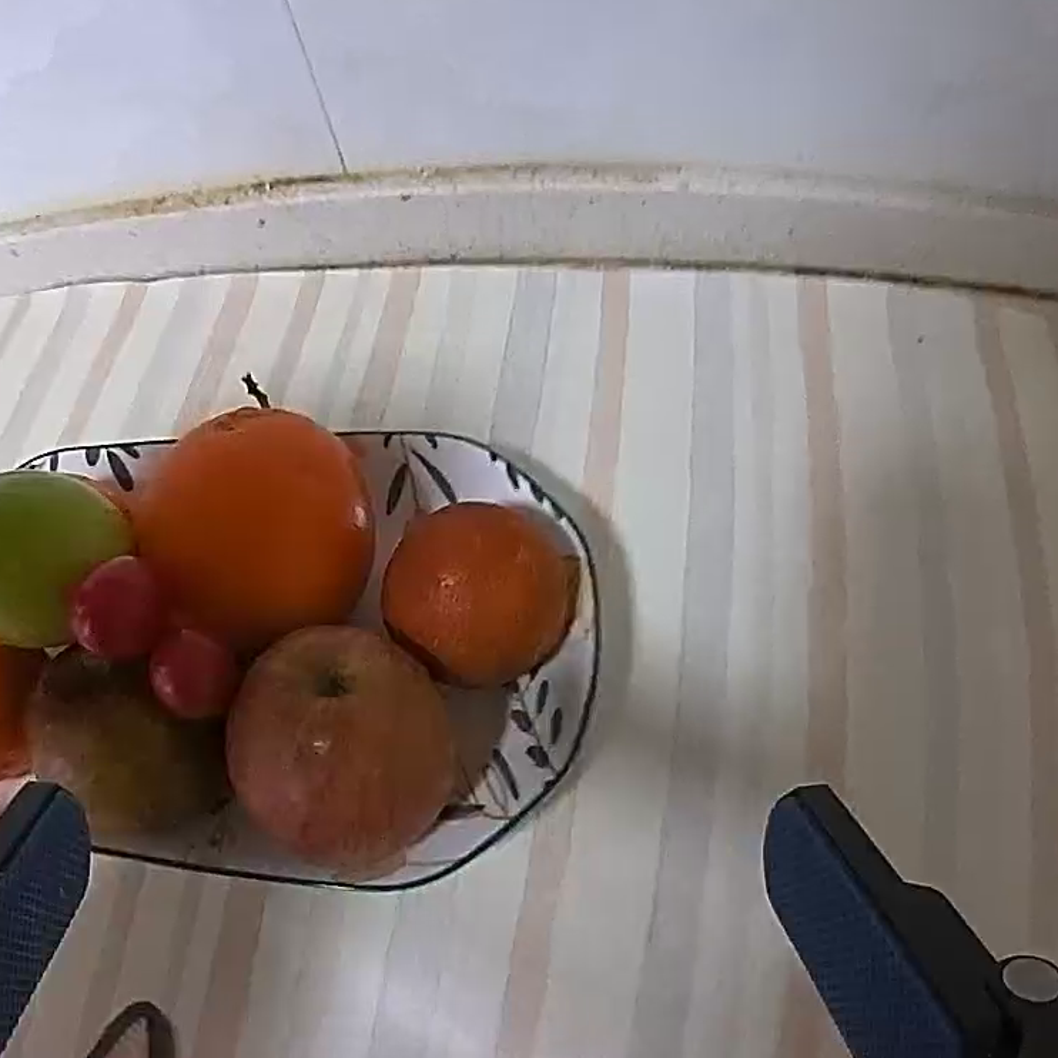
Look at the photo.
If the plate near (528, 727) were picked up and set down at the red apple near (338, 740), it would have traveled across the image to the left.
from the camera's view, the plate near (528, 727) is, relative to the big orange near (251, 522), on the right.
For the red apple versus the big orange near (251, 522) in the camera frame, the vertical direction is down.
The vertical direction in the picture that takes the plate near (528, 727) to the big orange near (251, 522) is up.
